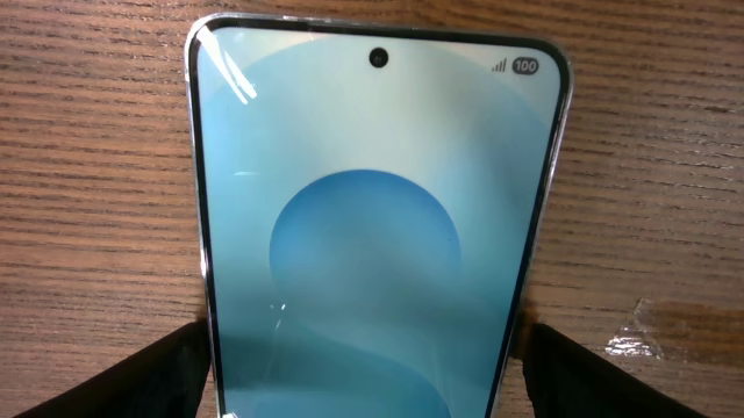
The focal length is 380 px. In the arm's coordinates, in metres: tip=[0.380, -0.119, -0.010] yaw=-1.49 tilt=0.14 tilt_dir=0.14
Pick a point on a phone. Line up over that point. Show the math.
Phone: at (376, 129)
Going straight down, the gripper lands at: (368, 343)
Offset right in the picture: about 0.001 m
Offset up in the picture: about 0.053 m
Picture right, in the arm's axes = (cos(yaw), sin(yaw)) = (cos(-1.49), sin(-1.49)) = (0.081, -0.997)
Picture up, in the arm's axes = (-sin(yaw), cos(yaw)) = (0.997, 0.081)
Move = offset right * picture right + offset up * picture up = 0.001 * (0.081, -0.997) + 0.053 * (0.997, 0.081) = (0.053, 0.003) m
Goal = tip + move = (0.380, -0.119) + (0.053, 0.003) = (0.433, -0.116) m
Distance to move = sqrt(0.053^2 + 0.003^2) = 0.053 m
Lined up to begin with (within 0.02 m)? 0.053 >= 0.02, so no
